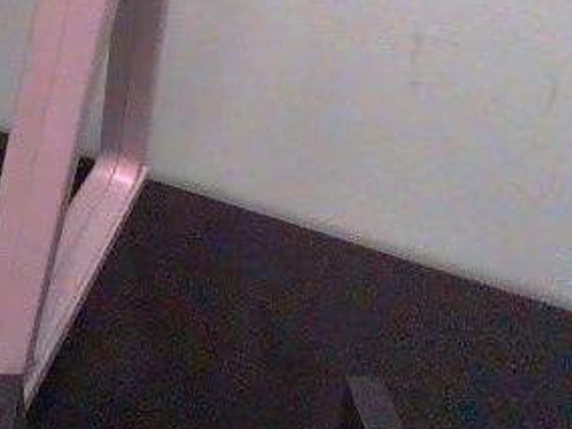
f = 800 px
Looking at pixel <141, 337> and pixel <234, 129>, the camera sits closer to pixel <141, 337>.
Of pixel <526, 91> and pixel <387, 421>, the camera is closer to pixel <387, 421>.
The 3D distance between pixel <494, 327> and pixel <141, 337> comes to 17 centimeters.
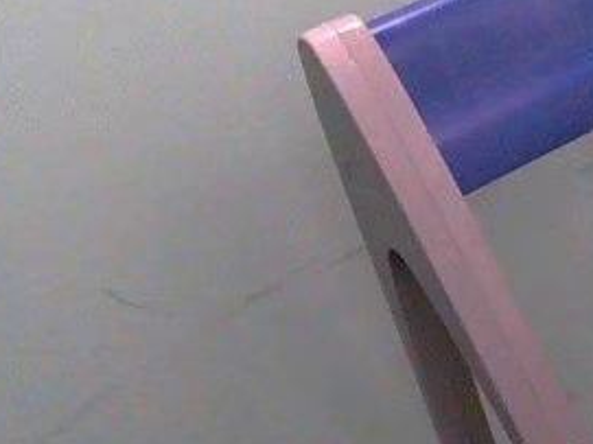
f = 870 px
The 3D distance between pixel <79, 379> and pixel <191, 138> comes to 11 centimeters.
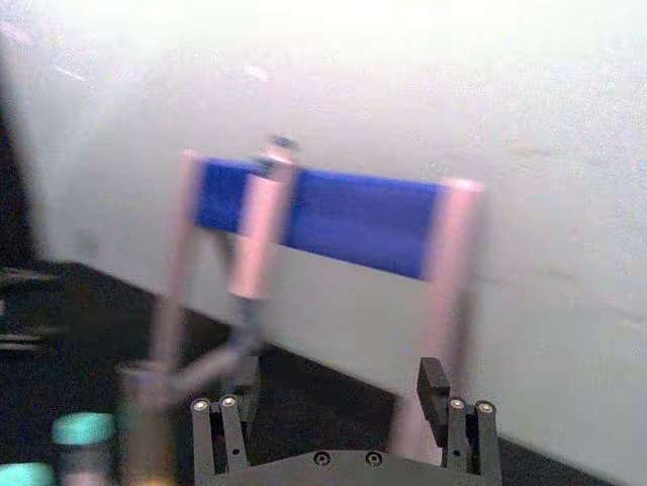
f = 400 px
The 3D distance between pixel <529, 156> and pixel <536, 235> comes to 7 centimeters.
